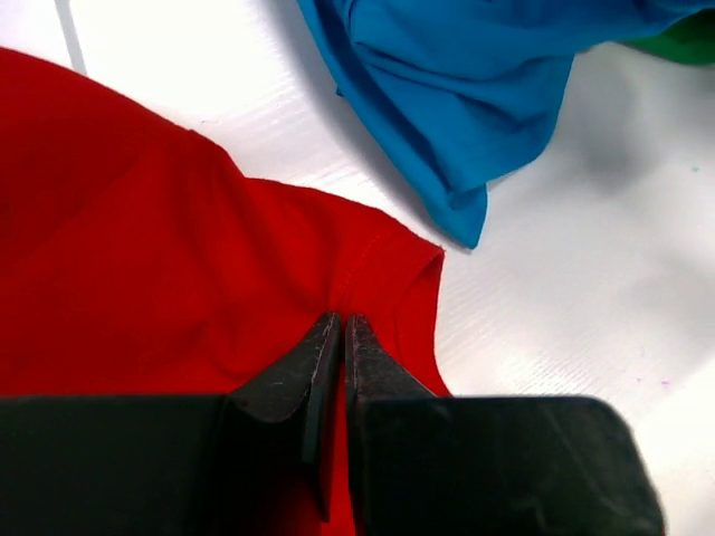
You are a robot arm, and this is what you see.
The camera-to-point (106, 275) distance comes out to 6.3 in.
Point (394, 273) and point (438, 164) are 2.7 in apart.
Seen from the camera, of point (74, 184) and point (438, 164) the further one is point (438, 164).
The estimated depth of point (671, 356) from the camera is 9.2 in.
